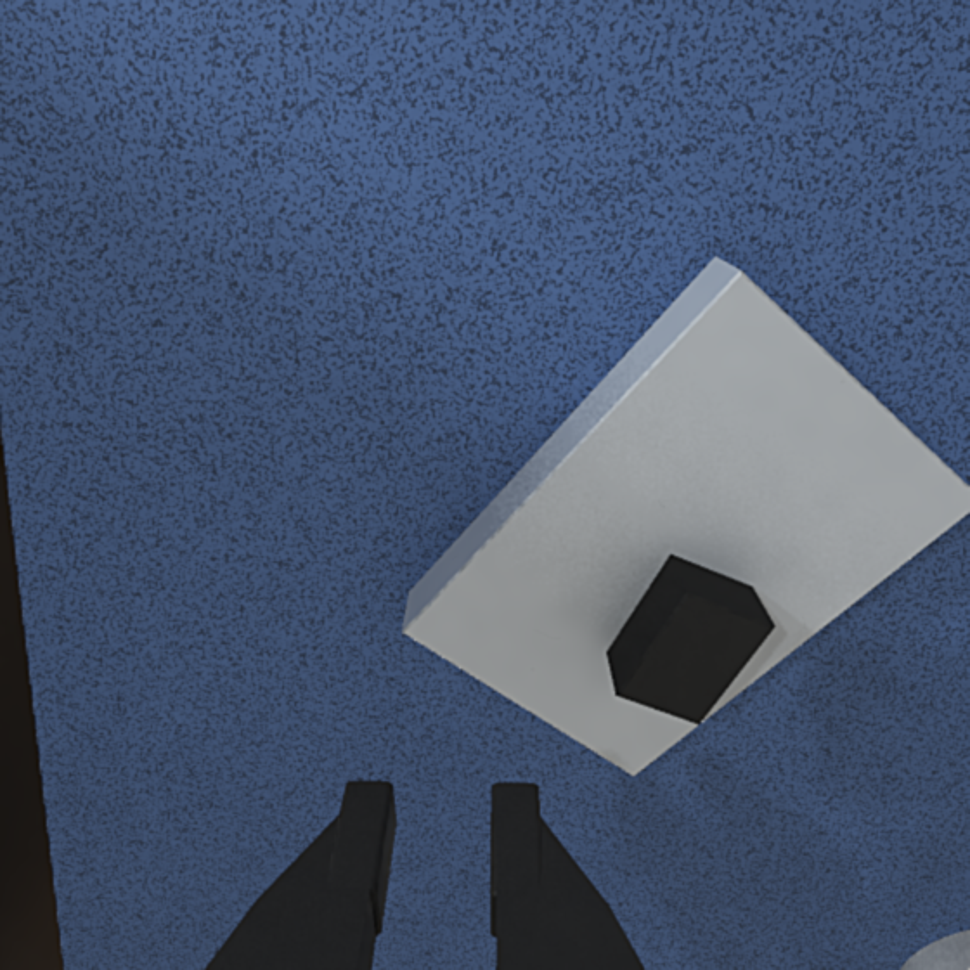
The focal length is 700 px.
Determine, in the wrist camera frame, whether the TCP must shift up or down to point straight at the box near x=693, y=482.
[1] up [2] down
=> [1]
Test item: indicate whether the block near x=686, y=640 is located left or right of the gripper.
[1] left [2] right
=> [2]
Ignoring left-right and up-down, how far ahead of the fingers along the gripper's pointing direction is the box near x=693, y=482?
[1] 0.155 m [2] 0.110 m
=> [2]
Depth of the spot at pixel x=875, y=743 from the viewer?
[1] 0.620 m [2] 0.081 m [3] 0.160 m [4] 0.315 m
=> [4]
does the gripper need to shift left to line up with the box near x=693, y=482
[1] No [2] Yes
=> [1]
